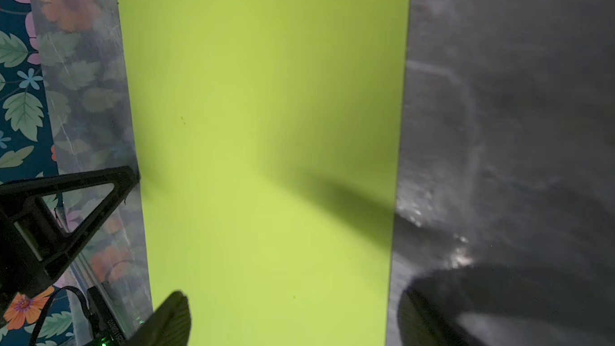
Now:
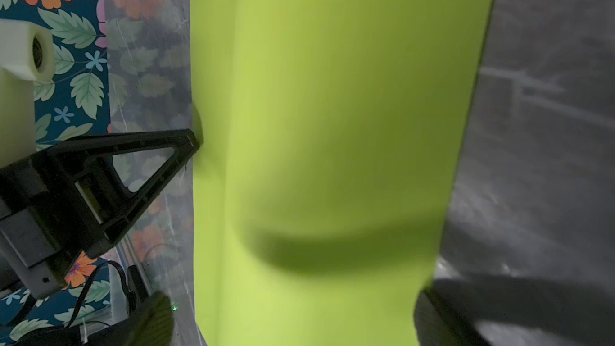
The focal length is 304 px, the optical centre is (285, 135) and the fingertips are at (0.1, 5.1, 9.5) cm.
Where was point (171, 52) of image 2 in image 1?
[115, 63]
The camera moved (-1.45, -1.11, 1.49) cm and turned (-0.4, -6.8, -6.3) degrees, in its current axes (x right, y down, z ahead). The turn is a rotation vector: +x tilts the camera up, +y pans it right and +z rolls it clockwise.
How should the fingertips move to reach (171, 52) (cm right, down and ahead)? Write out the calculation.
Match in image 1: (115, 63)
Lens distortion: small, but non-square pixels can throw off triangulation
Depth by eye ≈ 23.1 cm
Right of the camera ≈ -8.7 cm
Down from the camera ≈ -5.9 cm
From the fingertips = (right, down, depth) − fingertips = (-8.7, -5.9, 23.1) − (0.1, 5.1, 9.5) = (-8.8, -11.0, 13.6) cm
Between the fingers? no
